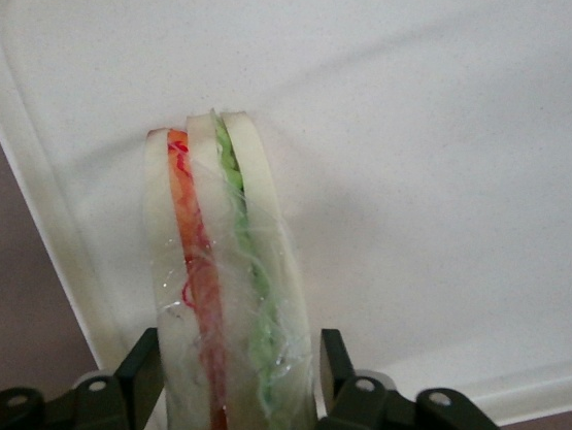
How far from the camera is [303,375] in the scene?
12.7 centimetres

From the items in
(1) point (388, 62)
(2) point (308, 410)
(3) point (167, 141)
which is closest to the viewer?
(2) point (308, 410)

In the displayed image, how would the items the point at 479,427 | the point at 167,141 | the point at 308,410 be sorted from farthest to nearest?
the point at 167,141, the point at 308,410, the point at 479,427

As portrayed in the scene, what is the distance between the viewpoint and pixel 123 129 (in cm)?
17.8

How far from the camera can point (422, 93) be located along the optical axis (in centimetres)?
17.6

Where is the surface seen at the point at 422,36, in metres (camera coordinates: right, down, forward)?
(0.058, -0.076, 0.171)

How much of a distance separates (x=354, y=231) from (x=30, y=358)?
0.182 metres

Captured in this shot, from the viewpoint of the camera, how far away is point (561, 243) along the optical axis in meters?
0.192

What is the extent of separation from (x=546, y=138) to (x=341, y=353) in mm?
135

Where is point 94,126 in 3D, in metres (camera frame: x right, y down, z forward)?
(-0.087, -0.040, 0.178)

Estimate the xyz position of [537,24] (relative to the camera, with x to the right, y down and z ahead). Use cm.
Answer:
(10.5, -8.0, 17.0)

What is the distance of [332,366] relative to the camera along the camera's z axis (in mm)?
126

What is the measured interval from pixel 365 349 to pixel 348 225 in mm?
65

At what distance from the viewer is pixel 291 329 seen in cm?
12.9

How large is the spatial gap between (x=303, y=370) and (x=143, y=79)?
0.137 meters

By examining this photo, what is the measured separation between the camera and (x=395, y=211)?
7.38 inches

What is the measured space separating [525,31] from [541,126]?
0.041 meters

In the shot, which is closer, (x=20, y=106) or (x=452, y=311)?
(x=20, y=106)

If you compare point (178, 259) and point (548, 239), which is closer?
point (178, 259)

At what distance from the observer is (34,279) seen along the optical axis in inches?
7.77

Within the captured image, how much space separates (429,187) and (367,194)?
0.028 m

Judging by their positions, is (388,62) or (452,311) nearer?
(388,62)

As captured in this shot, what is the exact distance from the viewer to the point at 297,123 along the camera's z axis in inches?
7.02
